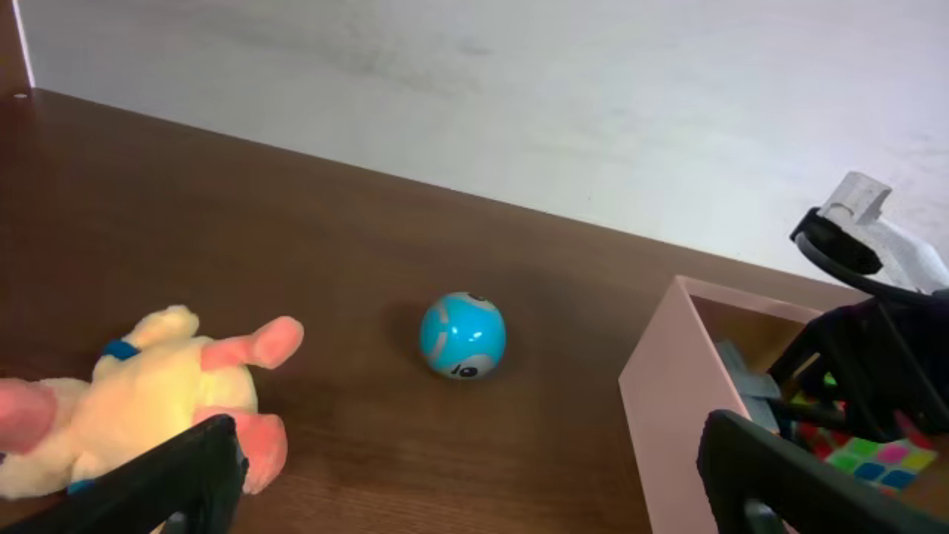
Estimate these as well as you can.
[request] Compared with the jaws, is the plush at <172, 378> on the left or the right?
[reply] left
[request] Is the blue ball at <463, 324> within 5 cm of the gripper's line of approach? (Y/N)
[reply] N
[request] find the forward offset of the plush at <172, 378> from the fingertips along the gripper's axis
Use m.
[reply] 0.096 m
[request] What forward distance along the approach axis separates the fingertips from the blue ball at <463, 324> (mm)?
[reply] 194 mm
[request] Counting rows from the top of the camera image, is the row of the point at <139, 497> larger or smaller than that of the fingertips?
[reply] larger
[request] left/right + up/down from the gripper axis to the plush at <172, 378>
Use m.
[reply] left 0.133 m / down 0.064 m
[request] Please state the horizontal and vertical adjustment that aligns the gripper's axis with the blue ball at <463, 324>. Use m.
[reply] left 0.008 m / down 0.098 m
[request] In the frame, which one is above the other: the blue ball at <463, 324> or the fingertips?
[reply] the blue ball at <463, 324>
